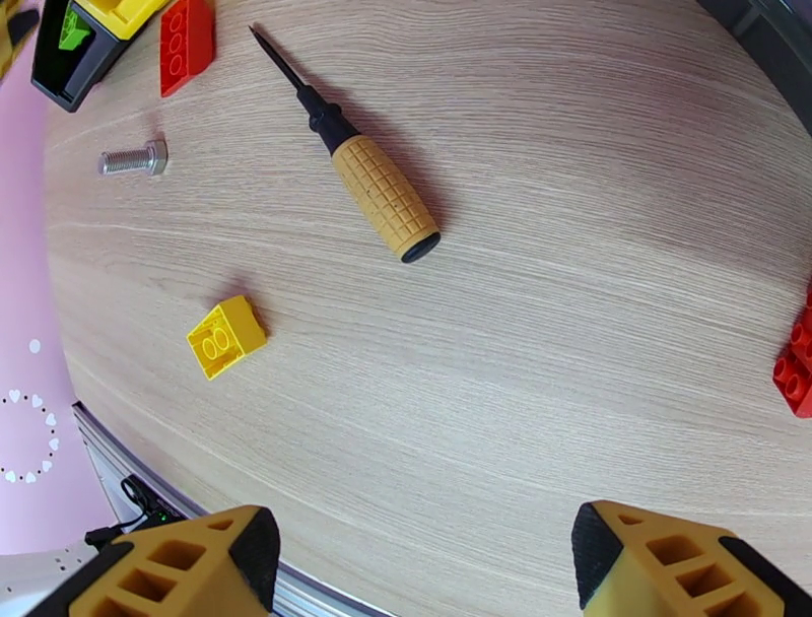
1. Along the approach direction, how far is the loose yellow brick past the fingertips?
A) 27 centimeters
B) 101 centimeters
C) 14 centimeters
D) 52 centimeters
C)
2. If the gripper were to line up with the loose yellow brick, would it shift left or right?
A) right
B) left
B)
